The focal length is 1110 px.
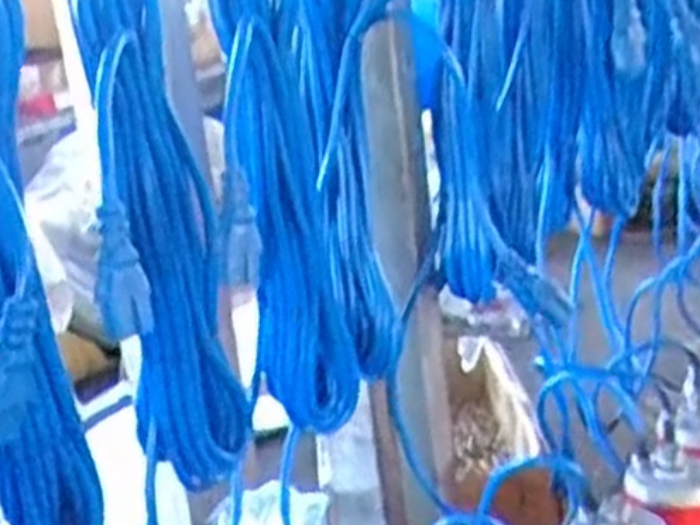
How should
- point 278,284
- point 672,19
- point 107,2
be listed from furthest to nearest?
point 672,19, point 278,284, point 107,2

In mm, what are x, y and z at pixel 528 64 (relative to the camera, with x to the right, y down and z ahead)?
(155, -173, 971)

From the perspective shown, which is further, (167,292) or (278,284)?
(278,284)

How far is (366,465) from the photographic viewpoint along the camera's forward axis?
0.979m

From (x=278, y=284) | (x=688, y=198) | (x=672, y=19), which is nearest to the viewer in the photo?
(x=278, y=284)

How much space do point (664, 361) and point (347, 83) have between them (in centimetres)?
54.1

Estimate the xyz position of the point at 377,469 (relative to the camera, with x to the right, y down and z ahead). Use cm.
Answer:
(2.4, 18.1, 98.0)

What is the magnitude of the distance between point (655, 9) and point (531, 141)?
0.506ft

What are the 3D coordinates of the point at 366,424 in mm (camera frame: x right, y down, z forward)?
(14, 139, 963)

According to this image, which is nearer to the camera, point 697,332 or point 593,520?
point 593,520

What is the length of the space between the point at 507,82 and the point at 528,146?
0.247 ft

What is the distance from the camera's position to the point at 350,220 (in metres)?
0.795

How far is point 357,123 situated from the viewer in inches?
31.55

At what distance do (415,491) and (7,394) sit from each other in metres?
0.567

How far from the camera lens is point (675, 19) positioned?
37.77 inches

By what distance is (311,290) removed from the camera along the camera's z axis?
743mm

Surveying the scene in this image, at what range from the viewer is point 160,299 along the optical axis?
64.7cm

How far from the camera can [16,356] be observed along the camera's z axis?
47.5cm

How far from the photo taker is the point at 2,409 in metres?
0.484

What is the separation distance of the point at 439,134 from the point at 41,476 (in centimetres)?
46.6

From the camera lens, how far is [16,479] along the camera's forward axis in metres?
0.588

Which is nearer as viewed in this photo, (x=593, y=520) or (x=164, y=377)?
(x=164, y=377)

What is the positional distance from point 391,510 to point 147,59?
54.1cm
